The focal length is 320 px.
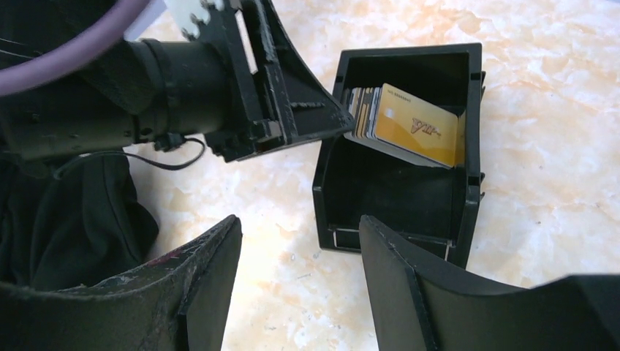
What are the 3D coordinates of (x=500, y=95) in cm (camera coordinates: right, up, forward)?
(19.3, 8.3, 31.7)

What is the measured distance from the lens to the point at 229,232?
0.12 m

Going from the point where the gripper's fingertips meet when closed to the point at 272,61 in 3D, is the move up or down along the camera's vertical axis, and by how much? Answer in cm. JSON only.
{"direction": "up", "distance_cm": 9.0}

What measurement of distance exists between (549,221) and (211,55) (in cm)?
29.3

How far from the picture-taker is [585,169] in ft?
0.89

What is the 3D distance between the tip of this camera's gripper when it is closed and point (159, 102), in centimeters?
9.8

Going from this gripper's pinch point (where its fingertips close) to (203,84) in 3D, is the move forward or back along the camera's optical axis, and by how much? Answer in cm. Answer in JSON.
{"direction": "forward", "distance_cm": 3.0}

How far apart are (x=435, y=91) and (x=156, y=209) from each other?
1.144 ft

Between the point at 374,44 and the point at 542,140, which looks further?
the point at 374,44

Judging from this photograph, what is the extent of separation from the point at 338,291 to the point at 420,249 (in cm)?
21.0

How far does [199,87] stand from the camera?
17.8cm

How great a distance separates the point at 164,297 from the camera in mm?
68

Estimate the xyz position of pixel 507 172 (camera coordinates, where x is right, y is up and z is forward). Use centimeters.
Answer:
(18.1, 0.4, 28.8)

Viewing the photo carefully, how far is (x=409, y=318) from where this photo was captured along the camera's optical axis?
3.19 inches

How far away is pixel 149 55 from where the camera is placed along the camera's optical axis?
0.17 metres

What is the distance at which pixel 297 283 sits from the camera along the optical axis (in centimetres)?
30.7

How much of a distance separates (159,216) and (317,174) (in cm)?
24.0

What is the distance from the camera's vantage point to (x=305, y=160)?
35.6 cm

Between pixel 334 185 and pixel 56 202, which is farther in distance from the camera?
pixel 56 202

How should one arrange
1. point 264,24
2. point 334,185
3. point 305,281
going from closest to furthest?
point 264,24 → point 334,185 → point 305,281

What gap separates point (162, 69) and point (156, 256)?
27.0 cm

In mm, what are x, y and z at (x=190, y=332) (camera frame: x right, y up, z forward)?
(-32, -41, 83)

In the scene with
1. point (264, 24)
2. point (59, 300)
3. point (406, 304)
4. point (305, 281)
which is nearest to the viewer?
point (59, 300)

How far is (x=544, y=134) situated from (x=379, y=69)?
16.5cm

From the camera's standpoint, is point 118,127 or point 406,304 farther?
point 118,127

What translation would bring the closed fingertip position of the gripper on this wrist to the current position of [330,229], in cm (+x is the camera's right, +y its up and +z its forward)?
(2.1, -2.3, 11.6)

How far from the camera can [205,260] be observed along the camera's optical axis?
3.77 inches
